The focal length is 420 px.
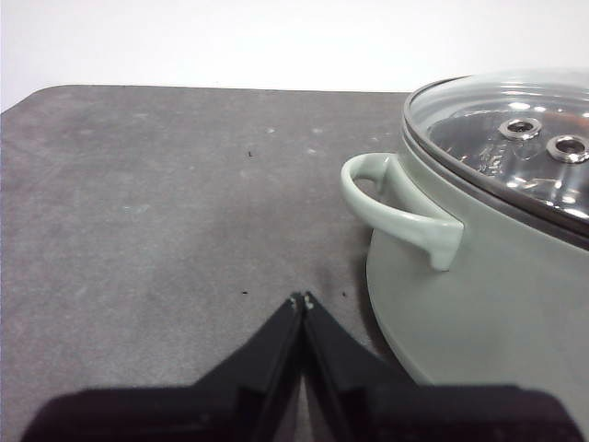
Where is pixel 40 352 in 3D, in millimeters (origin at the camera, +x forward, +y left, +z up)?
(261, 163, -81)

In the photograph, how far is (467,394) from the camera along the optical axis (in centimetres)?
5.6

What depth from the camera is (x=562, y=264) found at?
150 mm

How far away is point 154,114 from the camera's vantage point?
61.5 cm

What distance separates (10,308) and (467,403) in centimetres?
32.5

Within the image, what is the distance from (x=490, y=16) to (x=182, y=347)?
706 mm

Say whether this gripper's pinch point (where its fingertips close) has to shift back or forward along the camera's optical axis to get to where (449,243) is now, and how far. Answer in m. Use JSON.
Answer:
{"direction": "forward", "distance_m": 0.048}

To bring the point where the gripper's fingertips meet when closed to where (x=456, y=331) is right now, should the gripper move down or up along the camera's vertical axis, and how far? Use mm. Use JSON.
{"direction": "down", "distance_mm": 25}

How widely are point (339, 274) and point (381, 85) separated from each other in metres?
0.512

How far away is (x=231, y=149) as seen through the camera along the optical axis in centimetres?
52.5

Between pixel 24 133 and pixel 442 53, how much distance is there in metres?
0.647

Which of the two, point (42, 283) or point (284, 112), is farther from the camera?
point (284, 112)

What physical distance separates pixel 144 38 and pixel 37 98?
19.2 cm

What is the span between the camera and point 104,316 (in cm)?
28.7

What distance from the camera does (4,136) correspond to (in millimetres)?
528

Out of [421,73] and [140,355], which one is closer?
[140,355]

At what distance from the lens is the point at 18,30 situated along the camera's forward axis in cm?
66.6

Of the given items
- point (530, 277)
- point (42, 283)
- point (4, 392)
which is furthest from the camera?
point (42, 283)

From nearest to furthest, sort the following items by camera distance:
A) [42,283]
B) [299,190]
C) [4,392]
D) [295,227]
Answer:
[4,392]
[42,283]
[295,227]
[299,190]

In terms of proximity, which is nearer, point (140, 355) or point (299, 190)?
point (140, 355)

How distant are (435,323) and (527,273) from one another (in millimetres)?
58

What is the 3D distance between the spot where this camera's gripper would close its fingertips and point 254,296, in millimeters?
182

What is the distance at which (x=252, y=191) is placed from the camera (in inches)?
17.29

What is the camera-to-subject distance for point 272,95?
2.346ft

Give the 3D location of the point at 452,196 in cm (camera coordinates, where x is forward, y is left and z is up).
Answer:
(17.9, -6.4, 1.1)

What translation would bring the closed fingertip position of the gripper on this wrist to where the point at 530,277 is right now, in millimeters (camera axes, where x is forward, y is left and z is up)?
(28, -88, 5)

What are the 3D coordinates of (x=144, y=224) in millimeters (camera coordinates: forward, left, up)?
(380, 142, -2)
